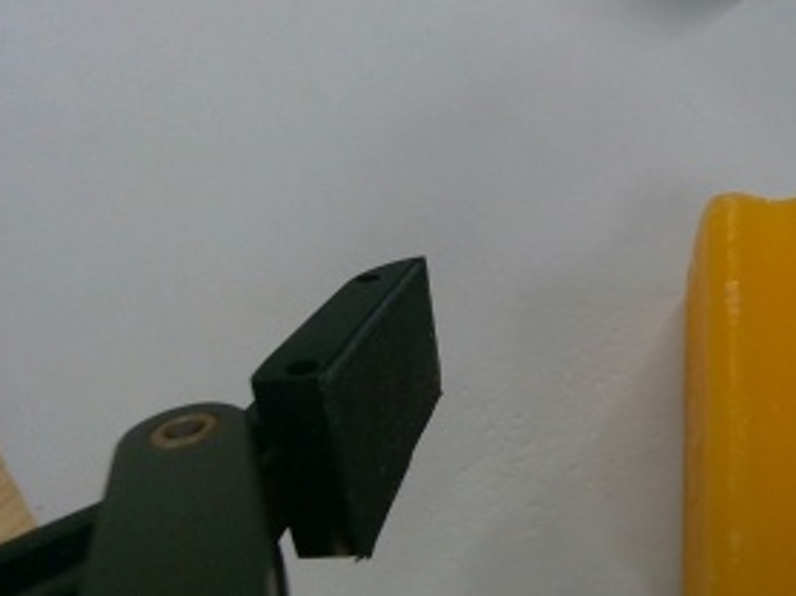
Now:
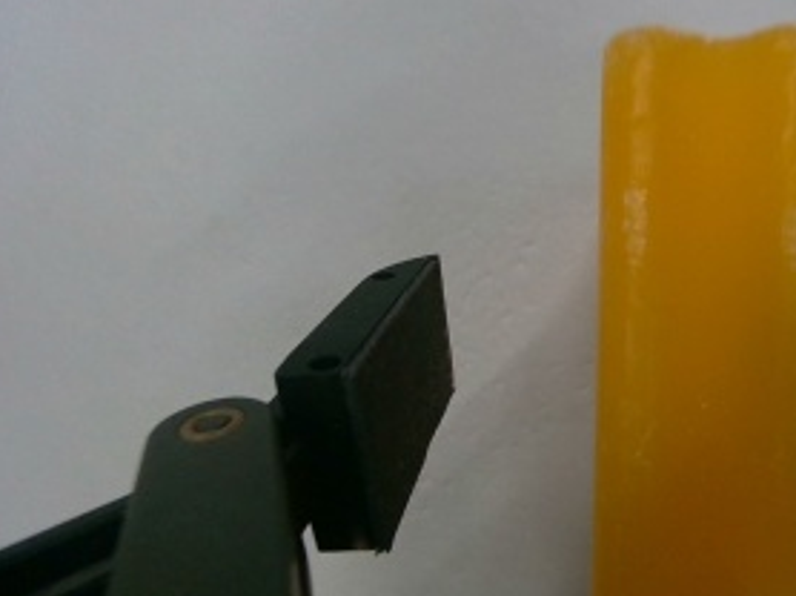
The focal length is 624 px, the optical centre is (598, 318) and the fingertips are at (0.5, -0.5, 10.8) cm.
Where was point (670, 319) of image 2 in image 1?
[753, 358]
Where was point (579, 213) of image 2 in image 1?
[653, 311]
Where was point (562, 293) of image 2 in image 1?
[641, 367]
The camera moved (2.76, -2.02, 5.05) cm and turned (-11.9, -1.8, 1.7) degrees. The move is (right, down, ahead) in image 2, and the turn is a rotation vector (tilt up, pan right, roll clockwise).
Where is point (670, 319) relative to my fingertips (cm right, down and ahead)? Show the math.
Same point in image 1: (753, 358)
Lens distortion: small
Corrected for the turn = (753, 358) rotated by (11.9, 1.8, -1.7) degrees = (775, 222)
Parallax in x = 775 - 670 = 105 px
Pixels from centre = 775 - 598 = 177 px
Depth = (focal length * move right - pixels from centre * move ahead) / parallax = (624 * 2.76 - 177 * 5.05) / 105 = (1722.24 - 893.85) / 105 = 828.39 / 105 = 7.9 cm
Right of the camera = (x - centre x) * depth / focal length = (670 - 598) * 7.9 / 624 = 0.9 cm
Down from the camera = (y - centre y) * depth / focal length = (319 - 318) * 7.9 / 624 = 0.0 cm
From the fingertips = (right, down, depth) - fingertips = (0.9, 0.0, 7.9) - (0.5, -0.5, 10.8) = (0.4, 0.5, -2.9) cm
Between the fingers? maybe
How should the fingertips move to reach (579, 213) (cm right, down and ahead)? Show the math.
Same point in image 1: (653, 311)
Lens distortion: small
Corrected for the turn = (653, 311) rotated by (11.9, 1.8, -1.7) degrees = (672, 177)
Parallax in x = 672 - 579 = 93 px
Pixels from centre = 672 - 598 = 74 px
Depth = (focal length * move right - pixels from centre * move ahead) / parallax = (624 * 2.76 - 74 * 5.05) / 93 = (1722.24 - 373.7) / 93 = 1348.54 / 93 = 14.5 cm
Right of the camera = (x - centre x) * depth / focal length = (579 - 598) * 14.5 / 624 = -0.4 cm
Down from the camera = (y - centre y) * depth / focal length = (213 - 318) * 14.5 / 624 = -2.4 cm
From the fingertips = (right, down, depth) - fingertips = (-0.4, -2.4, 14.5) - (0.5, -0.5, 10.8) = (-0.9, -1.9, 3.7) cm
Between the fingers? no
